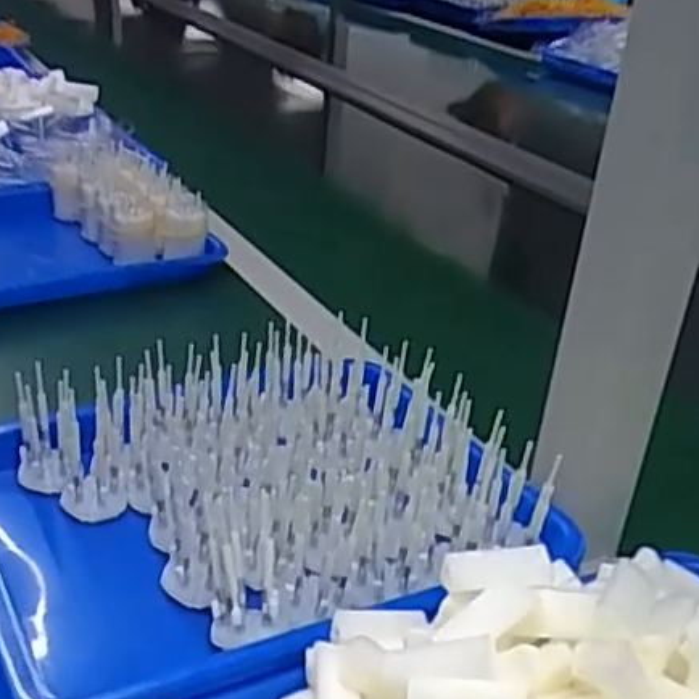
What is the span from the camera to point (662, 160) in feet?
1.660

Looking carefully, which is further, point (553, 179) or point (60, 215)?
point (553, 179)

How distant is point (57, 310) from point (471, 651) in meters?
0.531

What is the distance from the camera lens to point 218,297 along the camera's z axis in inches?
35.02

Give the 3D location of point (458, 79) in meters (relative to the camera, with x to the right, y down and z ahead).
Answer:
(0.227, -0.583, 2.222)

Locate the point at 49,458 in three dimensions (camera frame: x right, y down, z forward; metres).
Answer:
(-0.182, 0.066, 0.572)

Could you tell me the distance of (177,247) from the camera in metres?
0.893

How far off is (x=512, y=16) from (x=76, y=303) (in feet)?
5.018

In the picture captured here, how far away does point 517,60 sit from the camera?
6.660ft

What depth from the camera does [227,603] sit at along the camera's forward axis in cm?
47.3

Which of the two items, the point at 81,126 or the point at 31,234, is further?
the point at 81,126

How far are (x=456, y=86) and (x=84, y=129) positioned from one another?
1170mm

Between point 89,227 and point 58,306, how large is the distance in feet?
0.530

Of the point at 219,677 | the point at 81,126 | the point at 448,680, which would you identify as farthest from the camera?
the point at 81,126

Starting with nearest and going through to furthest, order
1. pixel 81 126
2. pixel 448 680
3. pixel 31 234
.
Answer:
1. pixel 448 680
2. pixel 31 234
3. pixel 81 126

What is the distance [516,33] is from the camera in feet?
6.884

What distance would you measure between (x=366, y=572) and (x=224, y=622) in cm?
8.3

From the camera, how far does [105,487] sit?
0.563 meters

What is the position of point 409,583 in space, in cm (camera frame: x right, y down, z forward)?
(3.0, 12.2, 50.7)

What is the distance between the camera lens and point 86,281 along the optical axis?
2.815 ft

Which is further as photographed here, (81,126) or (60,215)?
(81,126)

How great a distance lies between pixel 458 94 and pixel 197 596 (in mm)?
1878

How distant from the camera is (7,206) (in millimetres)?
1012
